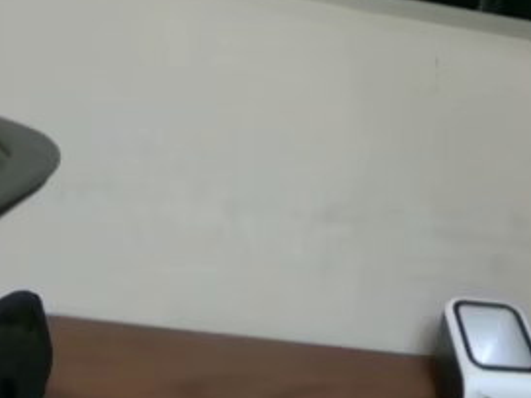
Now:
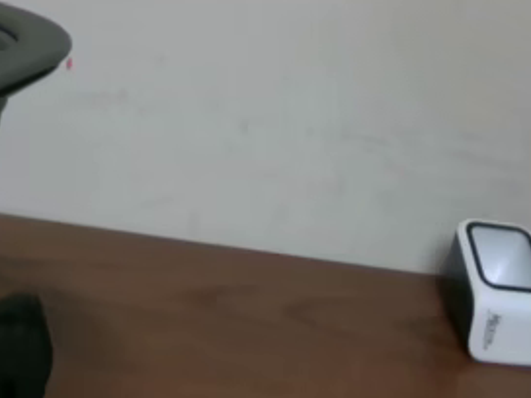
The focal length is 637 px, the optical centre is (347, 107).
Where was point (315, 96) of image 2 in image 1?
[299, 179]
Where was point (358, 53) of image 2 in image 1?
[340, 136]
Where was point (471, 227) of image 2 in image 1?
[458, 305]
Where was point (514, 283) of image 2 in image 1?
[503, 363]
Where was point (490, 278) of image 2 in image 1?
[479, 358]
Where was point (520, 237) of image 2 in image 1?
[507, 314]
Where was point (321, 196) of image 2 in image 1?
[307, 278]
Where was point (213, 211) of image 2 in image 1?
[200, 297]
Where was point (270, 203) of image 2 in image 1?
[257, 288]
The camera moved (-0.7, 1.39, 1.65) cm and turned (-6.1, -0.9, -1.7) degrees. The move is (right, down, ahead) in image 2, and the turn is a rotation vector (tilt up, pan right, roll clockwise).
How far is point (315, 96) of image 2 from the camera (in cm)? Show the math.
Match in image 1: (299, 179)
Lens distortion: small
With the camera's turn undone = (299, 179) rotated by (6.1, 0.9, 1.7) degrees = (308, 110)
Disparity in y = 110 - 96 = 14 px
Pixels from centre = 110 - 107 = 3 px
Depth = (focal length · move down - pixels from centre · move ahead) / disparity = (637 · 1.39 - 3 · 1.65) / 14 = (885.43 - 4.95) / 14 = 880.48 / 14 = 62.9 cm
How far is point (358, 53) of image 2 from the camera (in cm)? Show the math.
Match in image 1: (340, 136)
Lens distortion: small
With the camera's turn undone = (340, 136) rotated by (6.1, 0.9, 1.7) degrees = (350, 68)
Disparity in y = 68 - 53 = 15 px
Pixels from centre = 68 - 107 = -39 px
Depth = (focal length · move down - pixels from centre · move ahead) / disparity = (637 · 1.39 - (-39) · 1.65) / 15 = (885.43 - (-64.35)) / 15 = 949.78 / 15 = 63.3 cm
